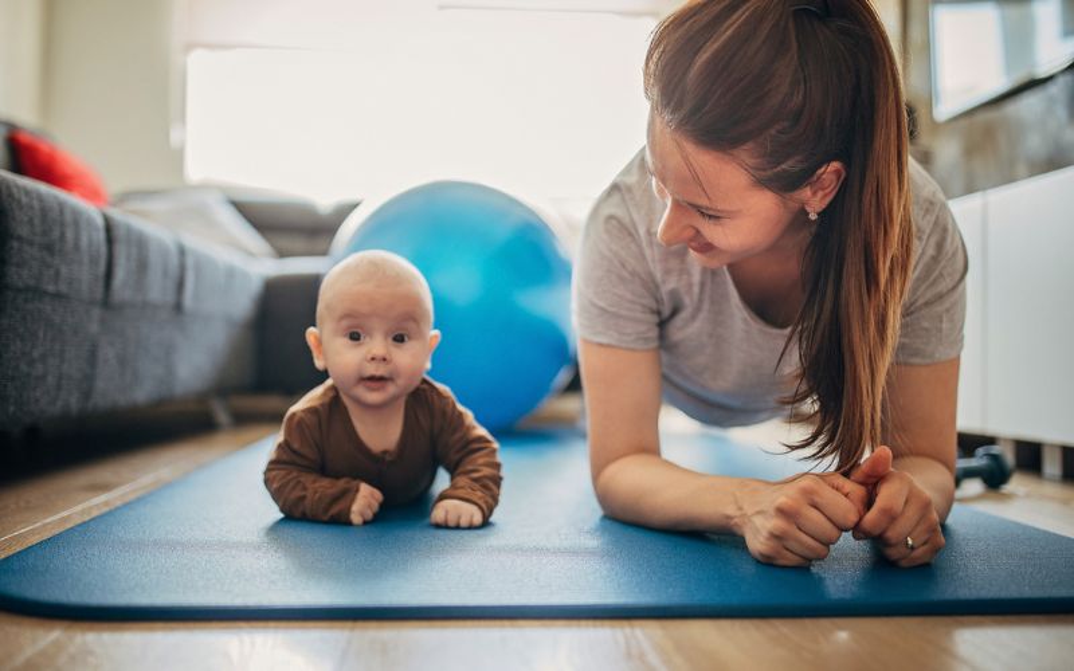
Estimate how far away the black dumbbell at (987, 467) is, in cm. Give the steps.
Endpoints: (955, 469), (1013, 469)
Real span: about 10.5 cm
Apparent span = 1013 - 955 = 58 px
Focal length: about 790 px
Distance = focal length * real span / apparent span = 790 * 10.5 / 58 = 143.0 cm
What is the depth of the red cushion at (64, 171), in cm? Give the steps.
Endpoints: (9, 145), (105, 186)
Real span: about 27.3 cm
Apparent span = sqrt((105 - 9)^2 + (186 - 145)^2) = 104 px
Distance = focal length * real span / apparent span = 790 * 27.3 / 104 = 207.4 cm
